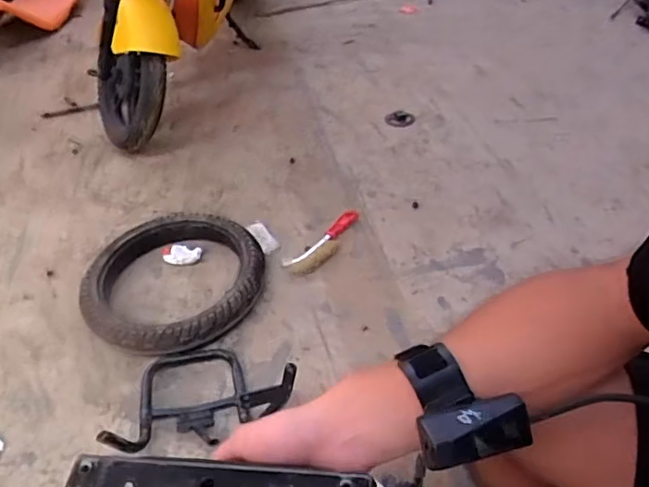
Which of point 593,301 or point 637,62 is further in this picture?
point 637,62

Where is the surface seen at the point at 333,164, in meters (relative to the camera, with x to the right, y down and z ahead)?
(0.024, -0.203, 1.427)

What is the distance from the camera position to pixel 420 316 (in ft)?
3.500

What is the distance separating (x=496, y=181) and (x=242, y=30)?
118.4cm

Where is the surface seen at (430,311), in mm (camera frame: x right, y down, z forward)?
(206, 131, 1075)

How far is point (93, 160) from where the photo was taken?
147.9 cm

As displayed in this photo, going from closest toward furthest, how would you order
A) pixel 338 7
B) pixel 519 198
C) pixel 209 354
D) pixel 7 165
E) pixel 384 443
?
pixel 384 443 → pixel 209 354 → pixel 519 198 → pixel 7 165 → pixel 338 7

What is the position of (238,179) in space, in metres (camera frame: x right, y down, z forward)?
(-0.225, -0.168, 1.452)

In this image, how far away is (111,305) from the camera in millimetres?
1067

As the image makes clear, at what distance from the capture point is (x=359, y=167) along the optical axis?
142.6cm

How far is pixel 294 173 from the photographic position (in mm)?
1389

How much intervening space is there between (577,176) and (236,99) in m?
1.025

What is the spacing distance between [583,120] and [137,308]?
1.290 metres

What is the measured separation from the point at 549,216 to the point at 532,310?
951 mm

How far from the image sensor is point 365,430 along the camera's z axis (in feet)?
1.209

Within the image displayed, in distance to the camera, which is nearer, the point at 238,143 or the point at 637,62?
the point at 238,143

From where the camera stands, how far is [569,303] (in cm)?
38.3

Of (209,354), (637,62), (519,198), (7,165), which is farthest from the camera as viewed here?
(637,62)

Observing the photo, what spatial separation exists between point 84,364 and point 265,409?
0.388m

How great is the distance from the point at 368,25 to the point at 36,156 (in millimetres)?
1300

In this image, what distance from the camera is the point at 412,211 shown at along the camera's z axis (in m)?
1.298

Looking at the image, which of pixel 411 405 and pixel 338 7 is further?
pixel 338 7

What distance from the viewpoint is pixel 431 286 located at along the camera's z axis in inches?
43.98
